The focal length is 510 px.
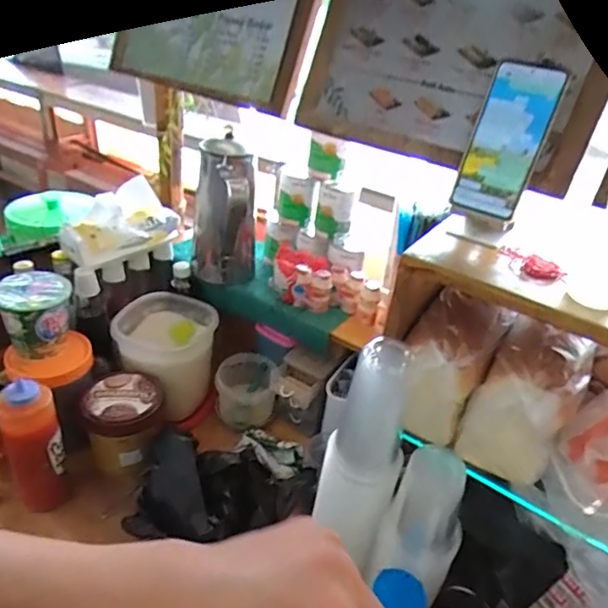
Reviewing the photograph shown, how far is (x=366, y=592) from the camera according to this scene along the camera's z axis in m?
0.223

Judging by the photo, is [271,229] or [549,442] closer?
[549,442]

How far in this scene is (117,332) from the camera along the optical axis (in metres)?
0.868

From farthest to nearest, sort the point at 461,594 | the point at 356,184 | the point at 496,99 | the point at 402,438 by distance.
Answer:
the point at 356,184 → the point at 461,594 → the point at 402,438 → the point at 496,99

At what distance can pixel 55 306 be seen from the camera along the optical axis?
0.750m

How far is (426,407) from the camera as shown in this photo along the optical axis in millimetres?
632

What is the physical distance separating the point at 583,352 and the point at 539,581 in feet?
0.915

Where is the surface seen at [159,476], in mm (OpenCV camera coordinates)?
(-216, 257, 755)

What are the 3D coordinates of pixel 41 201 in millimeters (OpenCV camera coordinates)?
(-669, -262, 1293)

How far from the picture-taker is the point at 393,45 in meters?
0.614

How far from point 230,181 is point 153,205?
0.663 ft

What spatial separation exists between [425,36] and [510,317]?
1.128ft

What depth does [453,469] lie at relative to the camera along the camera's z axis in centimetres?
52.9

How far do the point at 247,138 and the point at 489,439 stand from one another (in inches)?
25.06

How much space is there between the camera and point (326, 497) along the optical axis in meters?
0.604

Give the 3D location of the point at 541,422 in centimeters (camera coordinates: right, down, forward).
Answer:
(25.0, 12.5, 53.4)

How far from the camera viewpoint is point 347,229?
3.020ft

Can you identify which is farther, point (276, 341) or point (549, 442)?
point (276, 341)

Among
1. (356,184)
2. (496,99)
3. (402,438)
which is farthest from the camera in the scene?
(356,184)

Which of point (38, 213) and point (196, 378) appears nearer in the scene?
point (196, 378)

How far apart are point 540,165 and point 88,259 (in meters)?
0.699

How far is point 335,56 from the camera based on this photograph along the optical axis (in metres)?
0.625

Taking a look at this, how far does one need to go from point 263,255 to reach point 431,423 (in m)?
0.558
